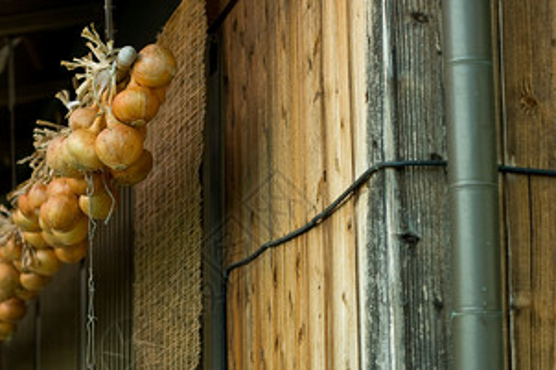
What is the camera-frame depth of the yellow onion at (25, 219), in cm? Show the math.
Edges: (13, 213), (40, 230)
True size across the line of sight ~ 13.8 cm
Size in the image = sqrt((40 - 13)**2 + (230 - 213)**2) = 32 px
Focal length ~ 1430 px
Distance from the camera = focal length * true size / size in the image = 1430 * 13.8 / 32 = 616.7 cm
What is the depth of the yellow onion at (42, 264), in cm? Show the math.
Edges: (25, 263), (59, 263)
True size across the line of sight ~ 15.9 cm
Size in the image = 59 - 25 = 34 px
Distance from the camera = focal length * true size / size in the image = 1430 * 15.9 / 34 = 668.7 cm
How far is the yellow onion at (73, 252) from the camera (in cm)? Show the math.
Edges: (54, 253), (87, 245)
True size across the line of sight ~ 14.5 cm
Size in the image = sqrt((87 - 54)**2 + (253 - 245)**2) = 34 px
Distance from the camera = focal length * true size / size in the image = 1430 * 14.5 / 34 = 609.9 cm
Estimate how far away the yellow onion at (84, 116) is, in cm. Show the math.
Edges: (69, 115), (97, 115)
True size across the line of sight ~ 10.2 cm
Size in the image = 97 - 69 = 28 px
Distance from the camera = focal length * true size / size in the image = 1430 * 10.2 / 28 = 520.9 cm
